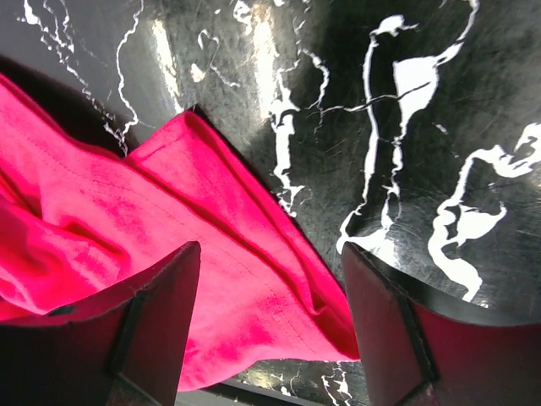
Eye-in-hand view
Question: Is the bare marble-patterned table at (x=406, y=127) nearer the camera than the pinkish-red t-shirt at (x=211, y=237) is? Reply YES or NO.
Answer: YES.

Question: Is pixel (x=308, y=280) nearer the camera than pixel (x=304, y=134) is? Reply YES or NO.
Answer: NO.

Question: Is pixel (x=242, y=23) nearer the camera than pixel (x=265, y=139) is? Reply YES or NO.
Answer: YES.

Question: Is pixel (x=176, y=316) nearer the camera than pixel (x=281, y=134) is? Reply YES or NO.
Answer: YES.

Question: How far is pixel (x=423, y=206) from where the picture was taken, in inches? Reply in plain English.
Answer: I'd say 5.2 inches.

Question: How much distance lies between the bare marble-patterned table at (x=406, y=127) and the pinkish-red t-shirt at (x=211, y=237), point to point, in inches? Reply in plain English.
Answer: 4.1 inches or so.

